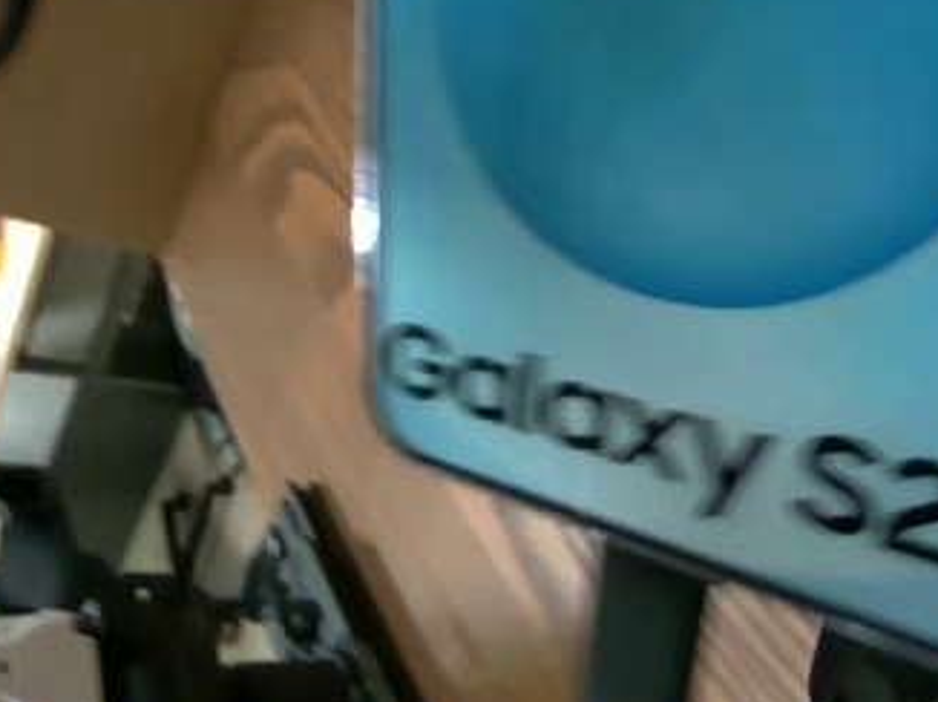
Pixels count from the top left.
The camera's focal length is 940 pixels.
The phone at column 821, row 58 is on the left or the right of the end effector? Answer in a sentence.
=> In the photo, the phone at column 821, row 58 is found to the right of the gripper.
